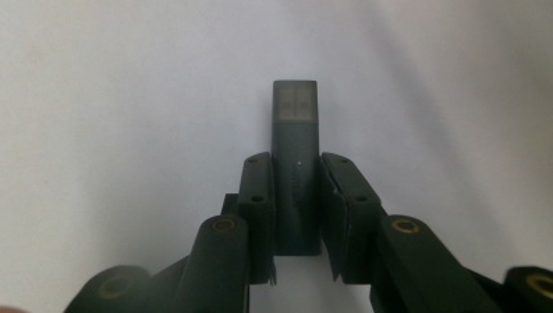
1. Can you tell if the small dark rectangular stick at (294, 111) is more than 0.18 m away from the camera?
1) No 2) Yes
1
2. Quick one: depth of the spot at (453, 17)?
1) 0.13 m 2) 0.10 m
1
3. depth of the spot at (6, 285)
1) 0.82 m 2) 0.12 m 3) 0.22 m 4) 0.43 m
2
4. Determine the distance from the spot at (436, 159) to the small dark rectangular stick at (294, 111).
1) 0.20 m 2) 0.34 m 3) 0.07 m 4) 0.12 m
3
